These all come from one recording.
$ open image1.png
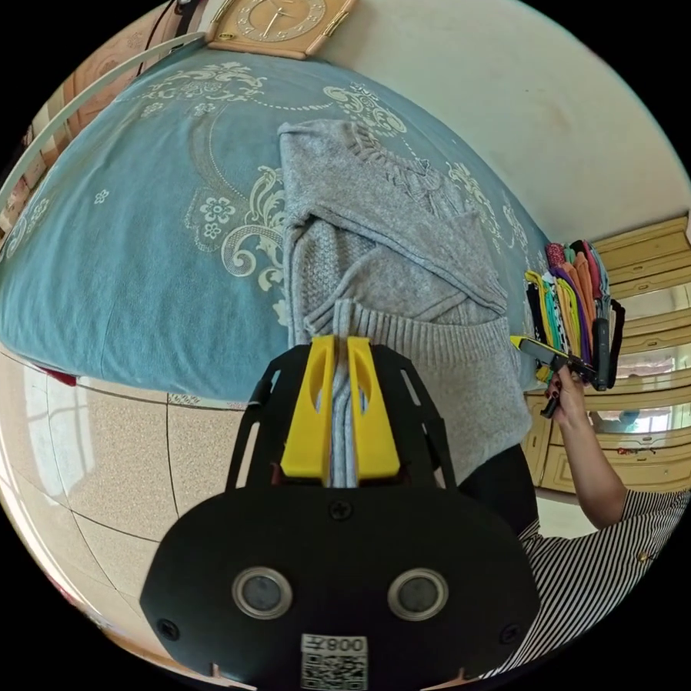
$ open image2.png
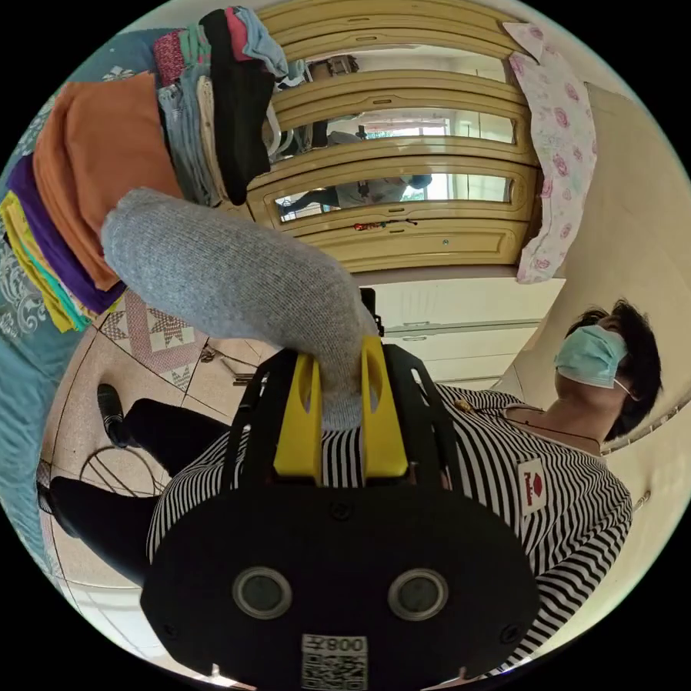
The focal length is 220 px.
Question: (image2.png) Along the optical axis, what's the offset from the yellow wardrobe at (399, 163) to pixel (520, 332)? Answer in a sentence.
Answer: From the viewpoint, pixel (520, 332) is farther than the yellow wardrobe at (399, 163) by approximately 93.7 cm.

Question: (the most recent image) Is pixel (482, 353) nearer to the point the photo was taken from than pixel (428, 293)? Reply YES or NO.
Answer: NO

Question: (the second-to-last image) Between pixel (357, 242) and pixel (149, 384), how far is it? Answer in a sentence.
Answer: A string stretched from pixel (149, 384) to pixel (357, 242) would measure 21.8 cm.

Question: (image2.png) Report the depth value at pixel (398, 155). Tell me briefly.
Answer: The depth at pixel (398, 155) is 84.1 cm.

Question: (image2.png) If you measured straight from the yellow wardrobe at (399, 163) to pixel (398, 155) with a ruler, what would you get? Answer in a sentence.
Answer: The segment joining the yellow wardrobe at (399, 163) and pixel (398, 155) has a length of 5.1 cm.

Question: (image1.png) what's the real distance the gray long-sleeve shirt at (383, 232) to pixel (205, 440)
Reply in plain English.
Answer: Straight-line distance, the gray long-sleeve shirt at (383, 232) to pixel (205, 440): 58.1 cm.

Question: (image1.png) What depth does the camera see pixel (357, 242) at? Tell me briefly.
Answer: The depth of pixel (357, 242) is 19.3 cm.

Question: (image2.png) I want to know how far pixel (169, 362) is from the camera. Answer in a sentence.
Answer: The distance from the camera to pixel (169, 362) comes out to 97.6 cm.

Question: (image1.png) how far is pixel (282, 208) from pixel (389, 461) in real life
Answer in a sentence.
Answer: Measured in 3D, the distance from pixel (389, 461) to pixel (282, 208) is 20.6 cm.

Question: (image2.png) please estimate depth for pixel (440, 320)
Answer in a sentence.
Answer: From where the picture was taken, pixel (440, 320) is about 180.0 cm away.

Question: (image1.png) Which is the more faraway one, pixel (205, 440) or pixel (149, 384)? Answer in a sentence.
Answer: Of pixel (205, 440) and pixel (149, 384), the more distant from the viewpoint is pixel (205, 440).

